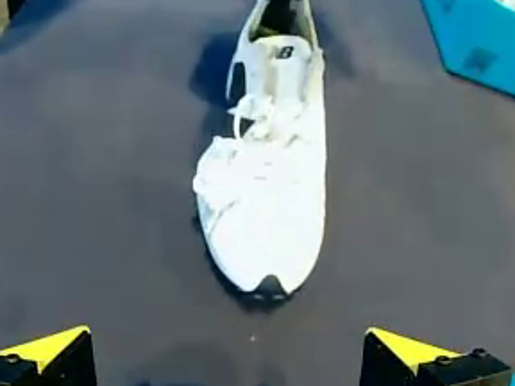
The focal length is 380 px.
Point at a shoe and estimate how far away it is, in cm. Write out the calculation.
Position in the image: (258, 183)
Edge pixels: (197, 167), (324, 167)
Size in pixels = 324 - 197 = 127 px
Physical size ≈ 10.1 cm
Distance from the camera = focal length · physical size / size in pixels = 380 · 10.1 / 127 = 30.2 cm
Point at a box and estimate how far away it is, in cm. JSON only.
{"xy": [492, 45], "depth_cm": 39.0}
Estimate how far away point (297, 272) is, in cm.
26.7
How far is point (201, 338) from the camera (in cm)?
29.0
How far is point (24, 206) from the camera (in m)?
0.327
